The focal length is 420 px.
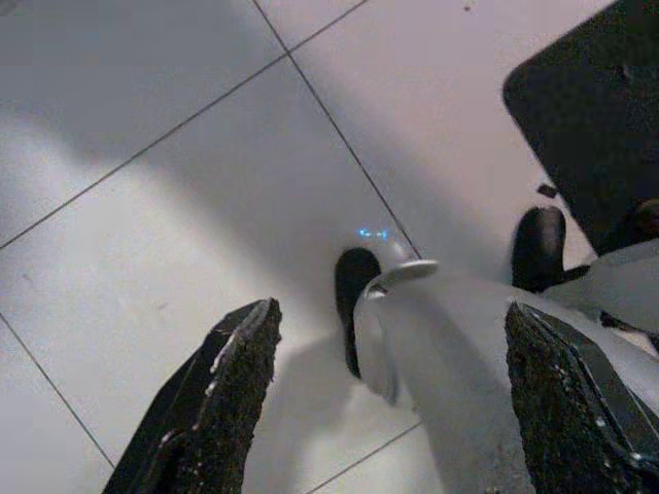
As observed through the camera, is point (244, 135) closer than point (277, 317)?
No

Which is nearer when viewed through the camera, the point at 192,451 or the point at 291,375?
the point at 192,451

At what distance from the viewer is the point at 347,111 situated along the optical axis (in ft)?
1.971

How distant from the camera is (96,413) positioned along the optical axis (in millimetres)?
615

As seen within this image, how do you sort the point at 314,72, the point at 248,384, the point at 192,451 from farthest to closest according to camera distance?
the point at 314,72 → the point at 248,384 → the point at 192,451

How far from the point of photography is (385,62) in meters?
0.596

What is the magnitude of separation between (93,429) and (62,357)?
0.383 ft

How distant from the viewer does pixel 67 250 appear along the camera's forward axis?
0.608 m

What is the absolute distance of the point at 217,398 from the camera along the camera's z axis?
0.078 m

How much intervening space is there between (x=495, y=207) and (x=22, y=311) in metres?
0.717

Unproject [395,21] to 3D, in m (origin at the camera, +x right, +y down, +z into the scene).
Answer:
(0.082, -0.319, 0.592)

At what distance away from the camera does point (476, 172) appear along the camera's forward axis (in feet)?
2.020

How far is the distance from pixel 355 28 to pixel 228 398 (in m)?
0.612

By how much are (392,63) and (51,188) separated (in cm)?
52.2

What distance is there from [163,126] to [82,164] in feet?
0.423

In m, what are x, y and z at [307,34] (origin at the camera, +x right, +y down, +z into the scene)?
(-0.044, -0.299, 0.590)

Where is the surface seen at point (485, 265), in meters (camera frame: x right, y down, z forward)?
(0.219, 0.029, 0.623)

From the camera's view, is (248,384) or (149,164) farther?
(149,164)

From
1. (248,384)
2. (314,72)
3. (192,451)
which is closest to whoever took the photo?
(192,451)

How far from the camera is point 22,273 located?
610 millimetres

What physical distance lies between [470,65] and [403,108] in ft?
0.376

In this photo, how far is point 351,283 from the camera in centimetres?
60.7

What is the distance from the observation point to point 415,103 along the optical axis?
603mm
